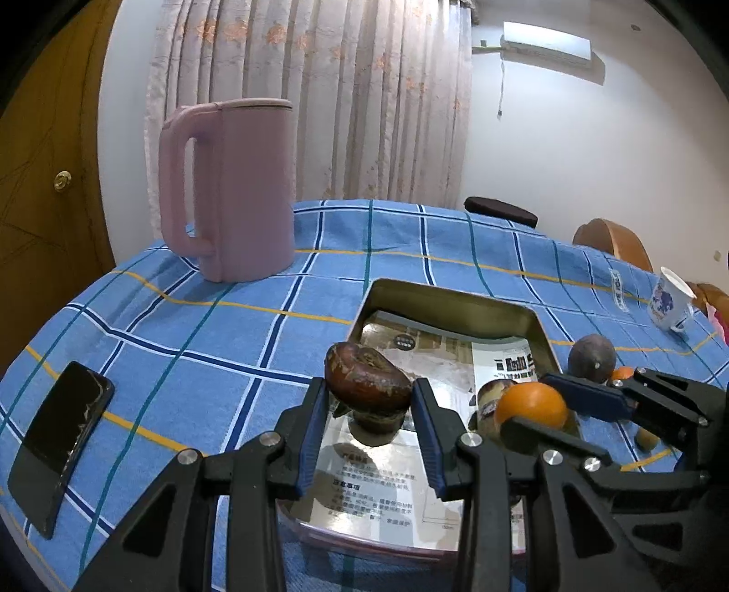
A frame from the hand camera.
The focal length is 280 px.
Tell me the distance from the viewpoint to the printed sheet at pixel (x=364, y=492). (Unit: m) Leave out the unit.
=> 0.130
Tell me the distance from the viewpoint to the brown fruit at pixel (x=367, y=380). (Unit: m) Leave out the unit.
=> 0.105
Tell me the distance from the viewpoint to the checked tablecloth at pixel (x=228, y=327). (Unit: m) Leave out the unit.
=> 0.233
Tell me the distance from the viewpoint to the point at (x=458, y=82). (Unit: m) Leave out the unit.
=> 1.647
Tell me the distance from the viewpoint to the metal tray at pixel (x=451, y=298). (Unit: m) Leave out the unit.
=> 0.234
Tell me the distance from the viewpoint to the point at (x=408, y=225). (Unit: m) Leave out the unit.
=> 0.400
